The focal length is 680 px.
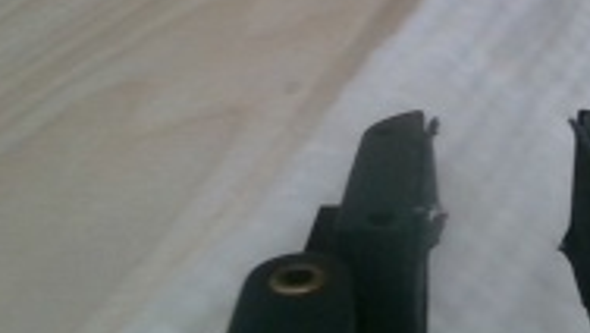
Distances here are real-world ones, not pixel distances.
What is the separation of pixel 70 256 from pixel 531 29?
0.116 meters

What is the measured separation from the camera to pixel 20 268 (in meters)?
0.143

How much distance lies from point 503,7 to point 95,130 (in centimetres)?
9.9

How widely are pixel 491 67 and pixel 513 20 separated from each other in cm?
1.6

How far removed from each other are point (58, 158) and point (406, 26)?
0.081 m

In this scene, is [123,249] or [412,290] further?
[123,249]

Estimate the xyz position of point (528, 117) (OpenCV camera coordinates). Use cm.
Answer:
(5.7, -1.2, 15.8)

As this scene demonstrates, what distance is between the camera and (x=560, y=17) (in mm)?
170

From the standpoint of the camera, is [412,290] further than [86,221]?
No

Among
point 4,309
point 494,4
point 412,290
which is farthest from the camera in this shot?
point 494,4

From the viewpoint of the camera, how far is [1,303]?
0.459 ft

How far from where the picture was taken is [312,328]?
0.065 metres

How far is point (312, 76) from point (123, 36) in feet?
0.145

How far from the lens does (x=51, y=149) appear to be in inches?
6.08

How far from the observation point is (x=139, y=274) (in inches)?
5.68

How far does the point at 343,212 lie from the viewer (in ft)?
0.262

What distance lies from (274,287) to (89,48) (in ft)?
0.365

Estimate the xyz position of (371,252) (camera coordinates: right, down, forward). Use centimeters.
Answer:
(0.9, 0.9, 7.5)

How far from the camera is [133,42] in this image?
16.8 centimetres

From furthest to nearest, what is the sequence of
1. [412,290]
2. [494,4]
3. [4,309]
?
[494,4], [4,309], [412,290]

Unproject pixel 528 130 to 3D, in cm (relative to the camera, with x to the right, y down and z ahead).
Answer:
(5.6, -0.9, 15.7)

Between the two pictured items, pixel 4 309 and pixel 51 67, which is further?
pixel 51 67

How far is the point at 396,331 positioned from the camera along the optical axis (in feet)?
0.248
